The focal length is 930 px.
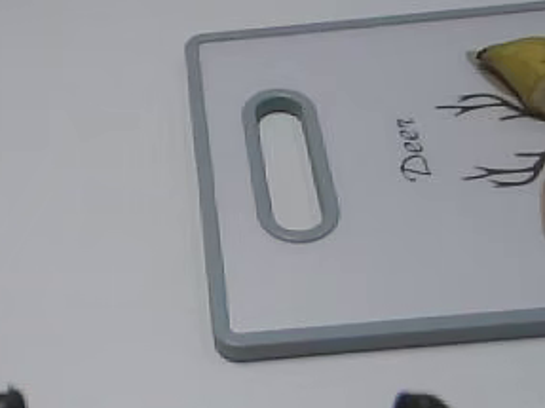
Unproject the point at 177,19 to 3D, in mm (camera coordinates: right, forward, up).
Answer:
(-60, 587, 116)

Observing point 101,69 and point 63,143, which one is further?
point 101,69

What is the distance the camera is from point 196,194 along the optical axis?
1.583ft

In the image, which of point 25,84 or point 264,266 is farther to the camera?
point 25,84

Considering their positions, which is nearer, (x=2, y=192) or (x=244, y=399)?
(x=244, y=399)

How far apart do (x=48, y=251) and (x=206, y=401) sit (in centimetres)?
11.9

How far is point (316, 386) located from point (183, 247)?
10.1 centimetres

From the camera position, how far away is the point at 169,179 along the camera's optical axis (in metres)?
0.49

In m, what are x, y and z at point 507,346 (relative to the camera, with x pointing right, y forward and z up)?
(0.102, 0.416, -0.062)

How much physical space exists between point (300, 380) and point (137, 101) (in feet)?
0.68

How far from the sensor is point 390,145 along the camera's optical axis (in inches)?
19.65

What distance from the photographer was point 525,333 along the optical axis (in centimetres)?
42.0

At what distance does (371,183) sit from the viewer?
0.48 metres

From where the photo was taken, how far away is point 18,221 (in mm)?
473

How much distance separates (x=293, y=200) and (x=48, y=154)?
140 millimetres

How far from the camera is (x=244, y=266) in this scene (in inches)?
17.55

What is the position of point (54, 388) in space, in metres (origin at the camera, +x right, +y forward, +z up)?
(-0.096, 0.404, -0.082)

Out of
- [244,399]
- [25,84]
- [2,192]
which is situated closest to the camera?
[244,399]

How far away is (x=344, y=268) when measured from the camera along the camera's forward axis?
17.46 inches

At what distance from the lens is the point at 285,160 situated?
49.6 cm

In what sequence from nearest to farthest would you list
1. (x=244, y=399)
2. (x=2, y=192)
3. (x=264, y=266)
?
1. (x=244, y=399)
2. (x=264, y=266)
3. (x=2, y=192)

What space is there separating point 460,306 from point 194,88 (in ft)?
0.67

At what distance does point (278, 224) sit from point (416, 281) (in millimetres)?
73
